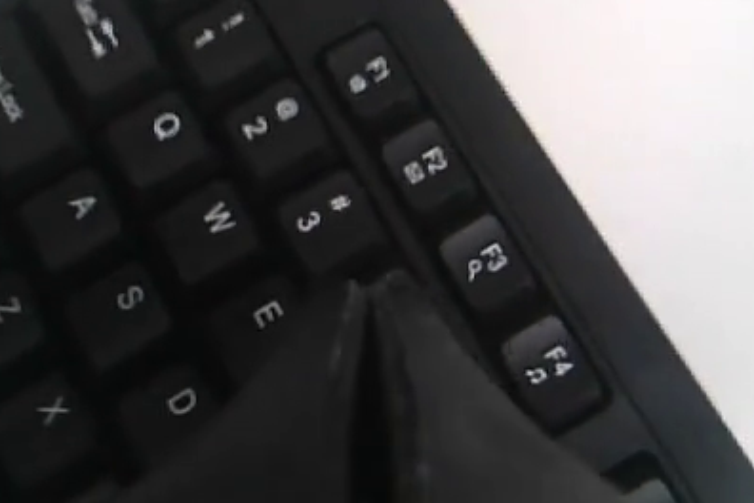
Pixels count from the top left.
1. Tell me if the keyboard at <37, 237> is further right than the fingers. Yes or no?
No
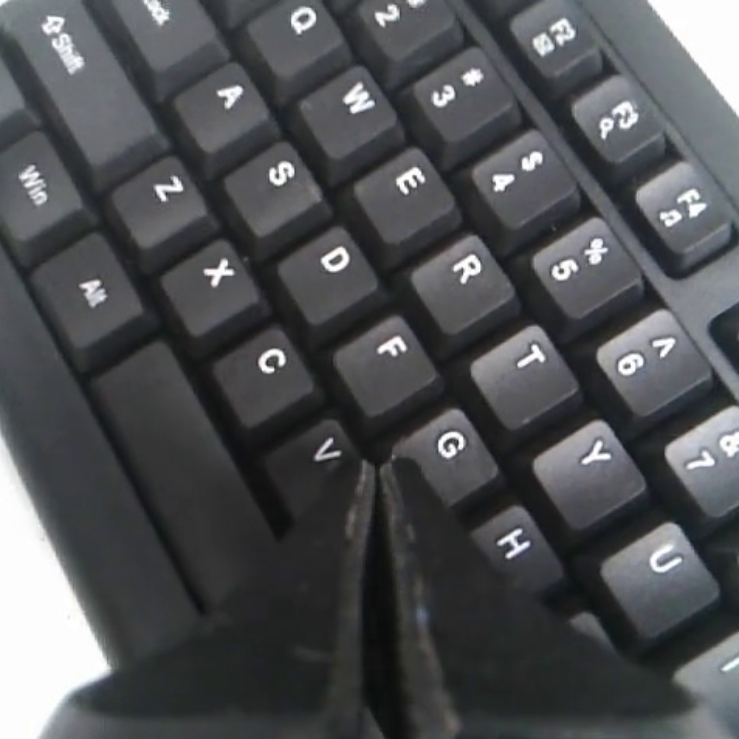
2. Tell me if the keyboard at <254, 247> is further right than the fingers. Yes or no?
No
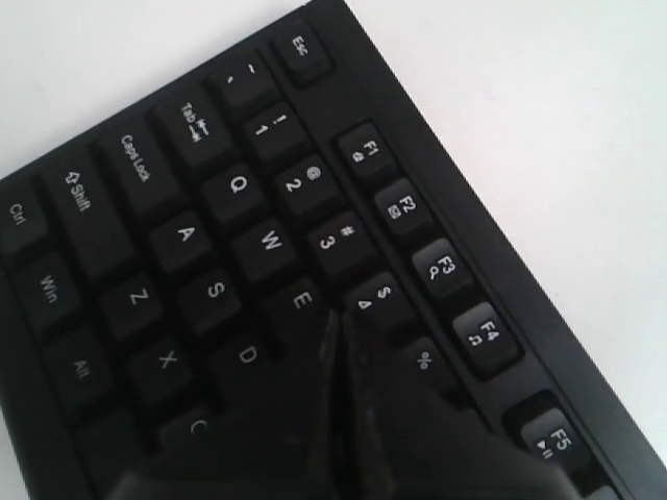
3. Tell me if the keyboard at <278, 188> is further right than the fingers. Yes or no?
No
